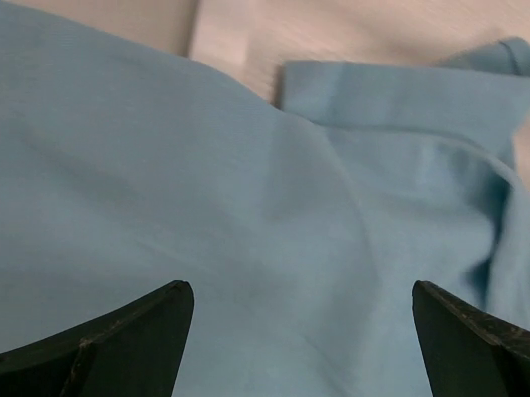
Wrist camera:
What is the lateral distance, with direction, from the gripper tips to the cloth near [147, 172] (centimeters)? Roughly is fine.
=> 9 centimeters left
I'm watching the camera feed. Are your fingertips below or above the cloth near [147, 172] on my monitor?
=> below
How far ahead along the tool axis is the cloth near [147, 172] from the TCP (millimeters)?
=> about 94 millimeters
